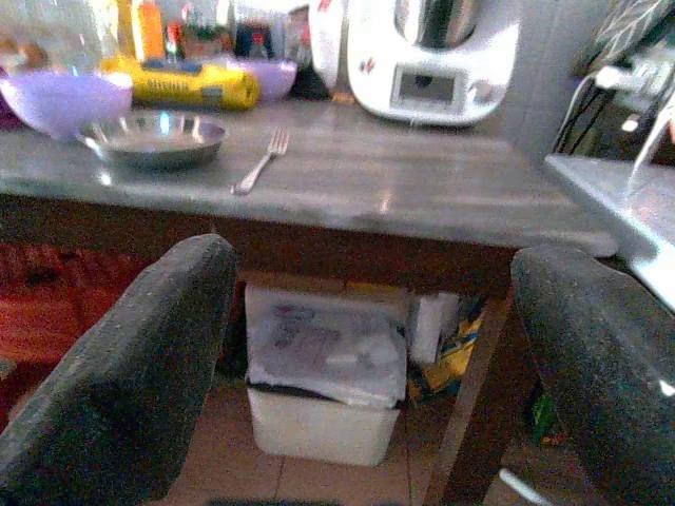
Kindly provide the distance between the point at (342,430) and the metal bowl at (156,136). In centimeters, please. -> approx. 67.9 cm
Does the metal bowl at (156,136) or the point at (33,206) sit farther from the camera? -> the metal bowl at (156,136)
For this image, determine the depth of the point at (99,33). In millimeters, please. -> approx. 915 mm
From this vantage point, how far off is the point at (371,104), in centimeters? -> approx. 72.7 cm
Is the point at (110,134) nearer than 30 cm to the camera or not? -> no
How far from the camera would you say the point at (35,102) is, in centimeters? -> approx. 47.5 cm
